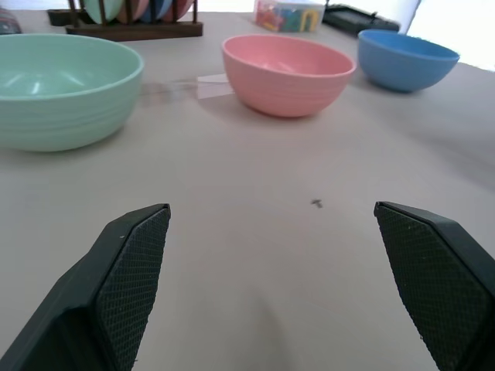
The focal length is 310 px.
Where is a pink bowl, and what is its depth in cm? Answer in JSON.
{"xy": [282, 76], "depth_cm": 27.0}
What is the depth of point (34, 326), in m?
0.05
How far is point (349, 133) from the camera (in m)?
0.31
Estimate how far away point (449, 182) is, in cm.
26.1
